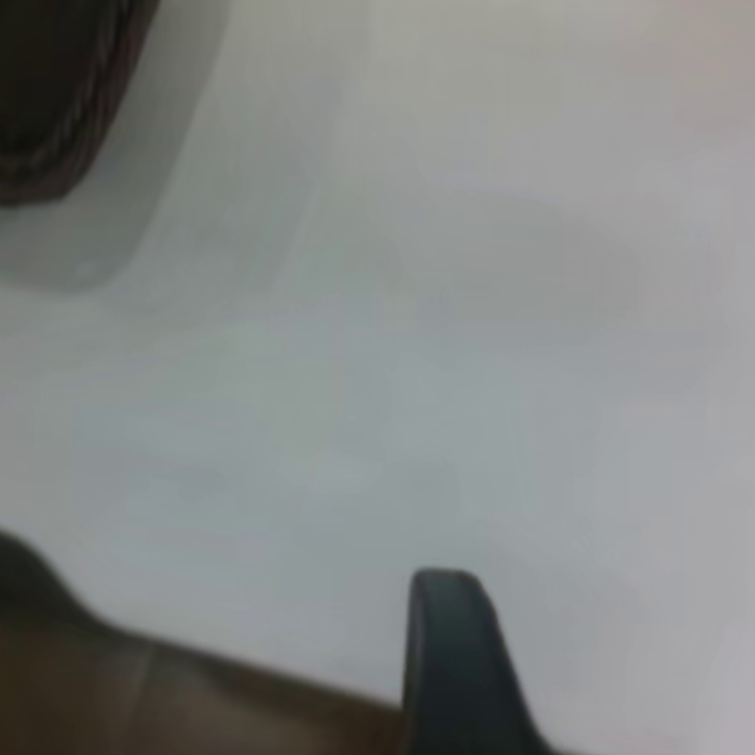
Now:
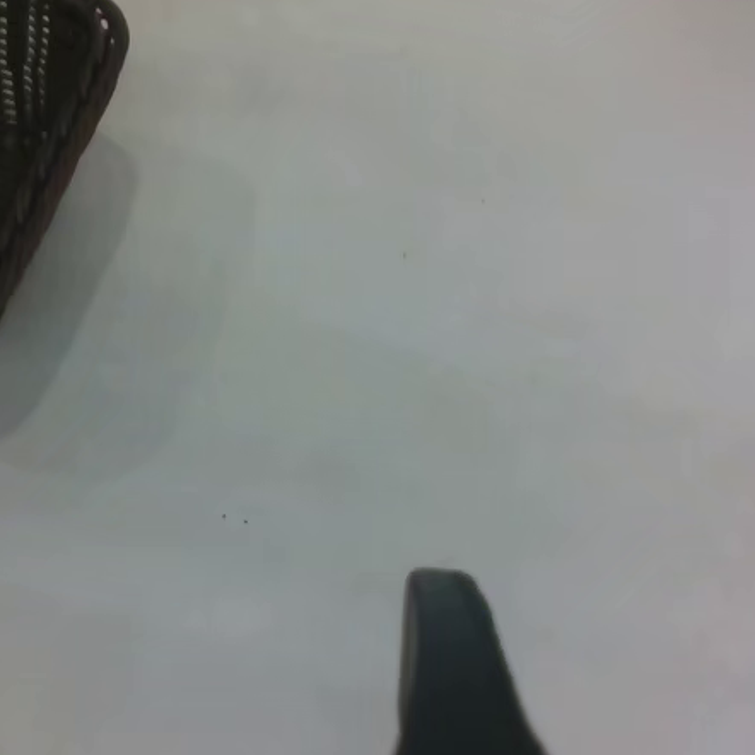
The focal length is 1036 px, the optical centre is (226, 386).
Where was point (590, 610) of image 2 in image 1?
[707, 462]
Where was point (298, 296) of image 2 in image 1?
[409, 117]
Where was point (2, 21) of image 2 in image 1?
out of view
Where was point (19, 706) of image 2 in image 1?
[129, 550]
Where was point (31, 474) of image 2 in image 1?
[131, 322]
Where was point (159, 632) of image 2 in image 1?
[261, 482]
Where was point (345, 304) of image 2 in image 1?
[462, 126]
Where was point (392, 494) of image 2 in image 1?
[502, 340]
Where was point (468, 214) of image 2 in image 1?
[609, 9]
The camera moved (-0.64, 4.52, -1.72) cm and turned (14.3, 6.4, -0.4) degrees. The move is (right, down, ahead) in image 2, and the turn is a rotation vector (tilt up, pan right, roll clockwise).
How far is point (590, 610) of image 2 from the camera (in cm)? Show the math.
Match in image 1: (707, 462)
Lens distortion: small
Corrected for the turn = (707, 462) rotated by (-14.3, -6.4, 0.4) degrees = (591, 726)
Shift in y = 726 - 610 = 116 px
Pixels from centre = 726 - 386 = 340 px
Depth = (focal length * move down - pixels from centre * move ahead) / shift = (1036 * 4.52 - 340 * (-1.72)) / 116 = (4682.72 - (-584.8)) / 116 = 5267.52 / 116 = 45.4 cm
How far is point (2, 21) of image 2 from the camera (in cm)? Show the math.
Match in image 1: out of view, so can't triangulate
Depth ≈ 48.9 cm
